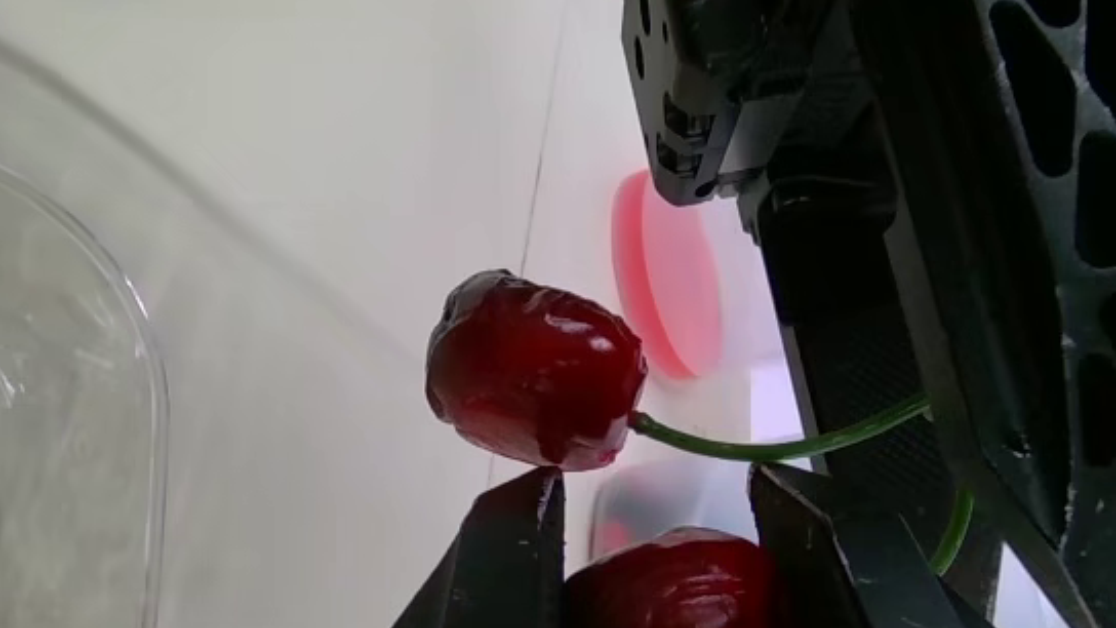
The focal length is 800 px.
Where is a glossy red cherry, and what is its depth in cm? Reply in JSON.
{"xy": [534, 372], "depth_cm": 9.6}
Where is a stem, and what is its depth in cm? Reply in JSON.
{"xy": [829, 444], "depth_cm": 10.5}
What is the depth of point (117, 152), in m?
0.238
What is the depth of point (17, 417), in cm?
20.2
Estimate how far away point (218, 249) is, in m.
0.264
